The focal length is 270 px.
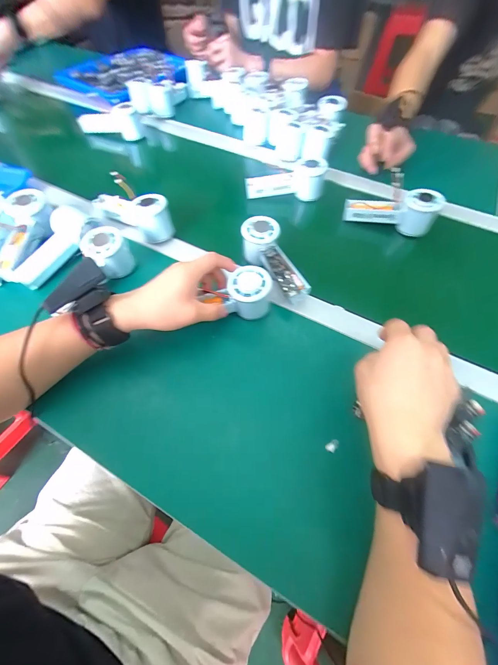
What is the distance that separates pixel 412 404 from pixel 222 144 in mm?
706

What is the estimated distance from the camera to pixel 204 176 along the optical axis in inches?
35.01

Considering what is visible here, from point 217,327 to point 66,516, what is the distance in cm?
37.0

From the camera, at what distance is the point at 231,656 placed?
333 mm

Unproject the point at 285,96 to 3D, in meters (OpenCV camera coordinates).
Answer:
(0.098, -0.638, 0.729)

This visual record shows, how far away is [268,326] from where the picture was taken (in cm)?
39.8

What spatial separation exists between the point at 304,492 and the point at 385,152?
62.0 centimetres

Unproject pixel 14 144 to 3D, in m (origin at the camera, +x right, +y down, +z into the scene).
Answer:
(-0.839, -0.669, 0.960)

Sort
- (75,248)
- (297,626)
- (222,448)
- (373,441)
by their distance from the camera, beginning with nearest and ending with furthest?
(373,441) → (222,448) → (75,248) → (297,626)

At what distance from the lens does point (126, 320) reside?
31.0cm

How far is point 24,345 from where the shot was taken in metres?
0.292

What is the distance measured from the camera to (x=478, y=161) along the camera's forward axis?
61.0 centimetres

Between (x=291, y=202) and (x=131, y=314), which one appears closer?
(x=131, y=314)

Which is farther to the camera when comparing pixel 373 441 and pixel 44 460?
pixel 44 460

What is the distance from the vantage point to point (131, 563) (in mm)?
394

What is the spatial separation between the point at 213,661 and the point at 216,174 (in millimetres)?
1017

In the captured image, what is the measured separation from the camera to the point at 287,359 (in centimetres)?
38.5

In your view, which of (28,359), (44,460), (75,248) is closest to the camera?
(28,359)

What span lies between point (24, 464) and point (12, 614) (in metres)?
0.993

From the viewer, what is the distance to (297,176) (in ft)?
1.759

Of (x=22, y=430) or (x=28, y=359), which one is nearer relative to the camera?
(x=28, y=359)

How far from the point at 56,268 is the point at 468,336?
0.953 m

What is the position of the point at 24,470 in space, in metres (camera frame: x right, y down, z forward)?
(-0.824, 0.506, 0.984)
